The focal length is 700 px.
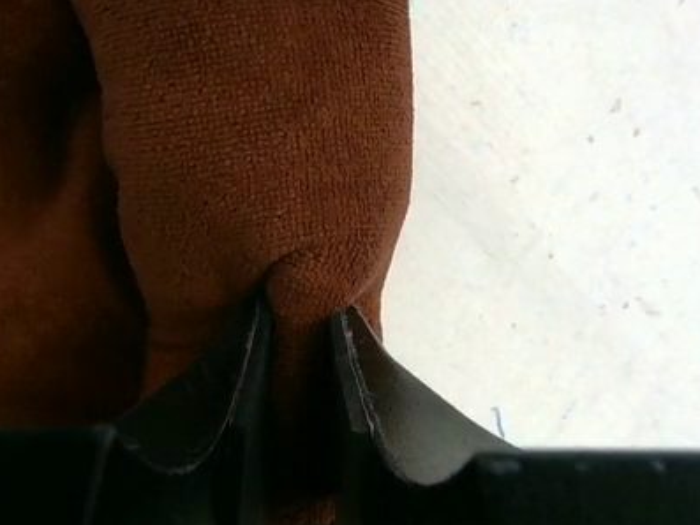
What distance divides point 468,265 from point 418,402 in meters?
0.143

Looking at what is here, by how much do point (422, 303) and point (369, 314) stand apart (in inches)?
3.05

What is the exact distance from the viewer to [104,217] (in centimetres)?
15.4

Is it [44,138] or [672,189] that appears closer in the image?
[44,138]

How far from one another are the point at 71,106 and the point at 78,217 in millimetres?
26

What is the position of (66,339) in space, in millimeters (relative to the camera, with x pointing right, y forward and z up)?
(-62, 149, -17)

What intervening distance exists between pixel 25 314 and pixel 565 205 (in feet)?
0.613

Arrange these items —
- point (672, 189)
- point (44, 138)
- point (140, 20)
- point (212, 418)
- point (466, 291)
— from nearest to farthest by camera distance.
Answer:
1. point (212, 418)
2. point (140, 20)
3. point (44, 138)
4. point (466, 291)
5. point (672, 189)

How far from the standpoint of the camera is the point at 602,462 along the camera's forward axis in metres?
0.034

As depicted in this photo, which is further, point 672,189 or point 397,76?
point 672,189

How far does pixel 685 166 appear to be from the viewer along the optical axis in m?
0.295

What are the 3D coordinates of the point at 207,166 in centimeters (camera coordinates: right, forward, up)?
(-2.6, 12.6, 1.8)

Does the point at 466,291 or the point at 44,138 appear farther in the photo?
the point at 466,291

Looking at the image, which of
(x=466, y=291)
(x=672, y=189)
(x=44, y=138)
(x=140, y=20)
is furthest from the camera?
(x=672, y=189)

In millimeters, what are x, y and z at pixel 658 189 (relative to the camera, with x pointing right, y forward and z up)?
(124, 285, 30)

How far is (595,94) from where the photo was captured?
263mm

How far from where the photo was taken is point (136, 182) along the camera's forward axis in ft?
0.429

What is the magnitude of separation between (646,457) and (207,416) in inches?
2.37

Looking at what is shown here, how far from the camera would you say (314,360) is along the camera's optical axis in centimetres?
13.3

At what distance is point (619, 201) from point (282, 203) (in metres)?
0.186

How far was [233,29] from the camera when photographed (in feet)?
0.408

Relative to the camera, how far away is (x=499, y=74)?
23.7 centimetres

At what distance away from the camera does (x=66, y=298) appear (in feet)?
0.487
